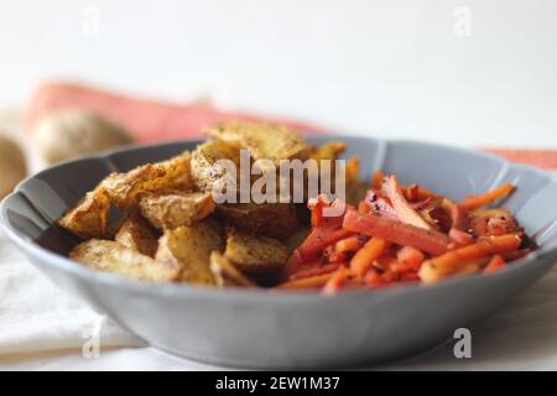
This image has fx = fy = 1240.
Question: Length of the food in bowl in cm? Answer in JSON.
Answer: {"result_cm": 18.5}

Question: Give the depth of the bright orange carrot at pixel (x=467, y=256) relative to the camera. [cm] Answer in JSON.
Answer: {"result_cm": 46.6}

